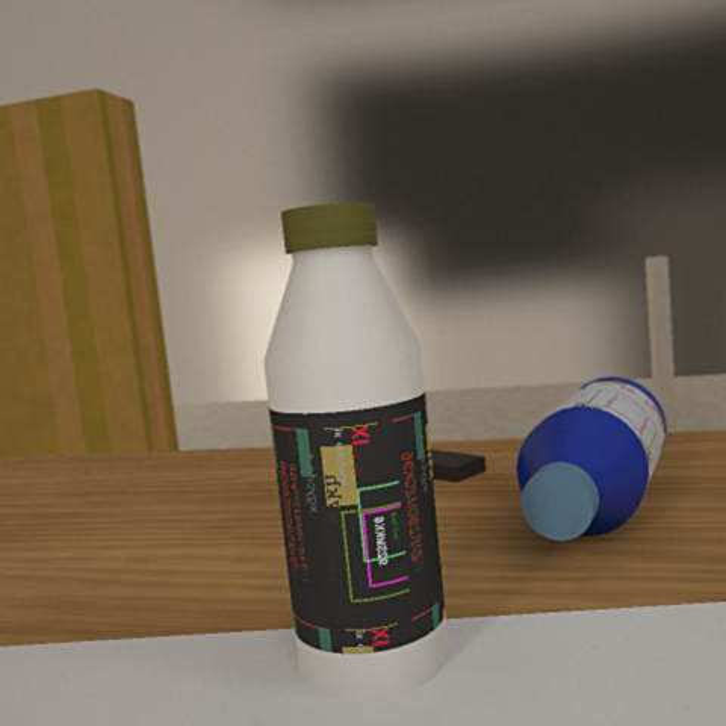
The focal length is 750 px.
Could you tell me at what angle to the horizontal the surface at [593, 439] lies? 39 deg.
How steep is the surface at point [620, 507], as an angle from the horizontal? 65 deg.
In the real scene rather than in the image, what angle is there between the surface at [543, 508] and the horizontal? 90 deg.
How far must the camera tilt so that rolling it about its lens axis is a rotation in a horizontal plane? 84 deg.
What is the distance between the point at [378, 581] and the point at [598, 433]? 14.8 cm.
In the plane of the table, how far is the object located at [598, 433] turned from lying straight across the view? 63 deg.
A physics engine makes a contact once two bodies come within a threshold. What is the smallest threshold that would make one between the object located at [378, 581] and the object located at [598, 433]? 6.3 cm.
